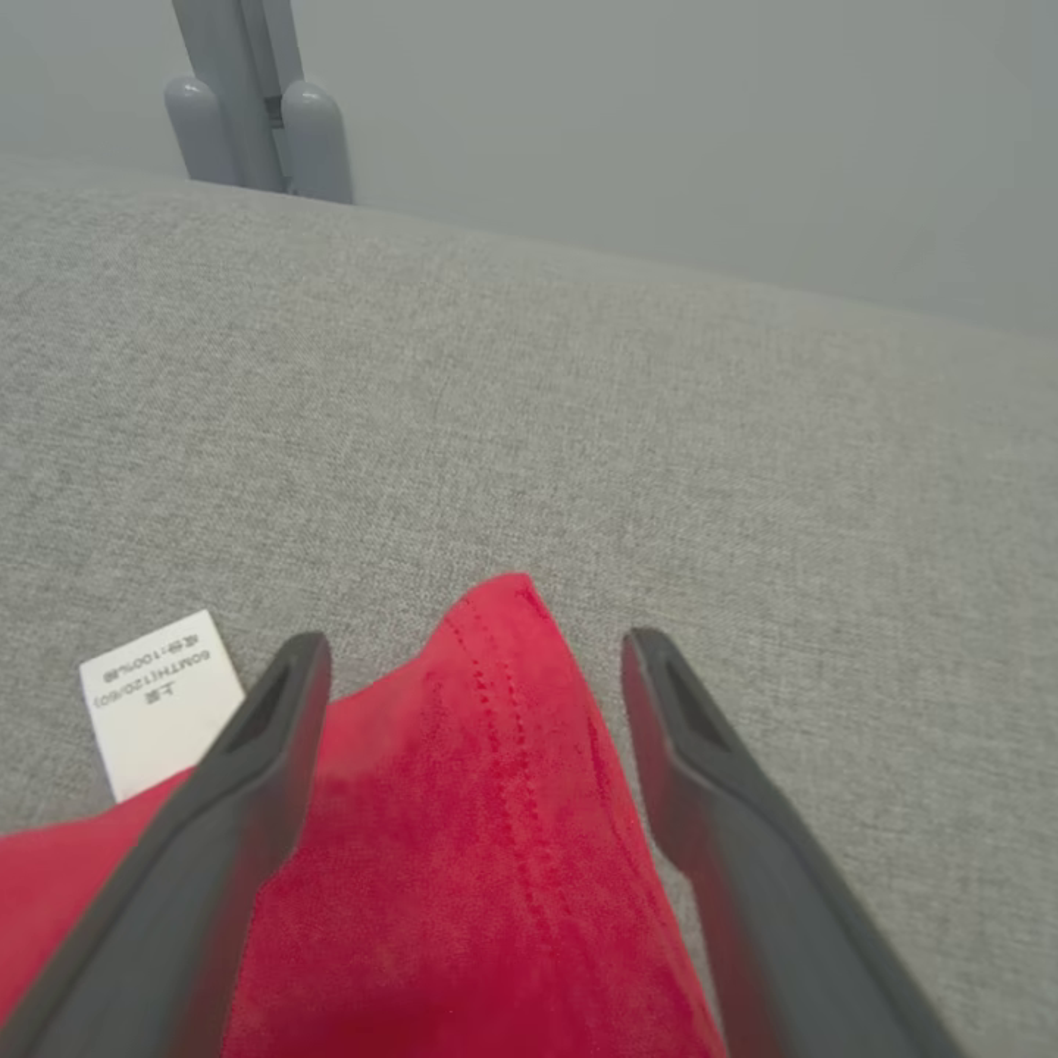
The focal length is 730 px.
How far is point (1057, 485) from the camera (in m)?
0.163
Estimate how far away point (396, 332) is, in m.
0.188
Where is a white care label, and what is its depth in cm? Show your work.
Position in the image: (163, 692)
Endpoints: (95, 735), (235, 673)
Size in pixels = √((235 − 95)² + (735 − 673)²) = 153 px
Real size ≈ 2.7 cm
Distance = focal length × real size / size in pixels = 730 × 2.7 / 153 = 12.9 cm
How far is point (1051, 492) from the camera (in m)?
0.162
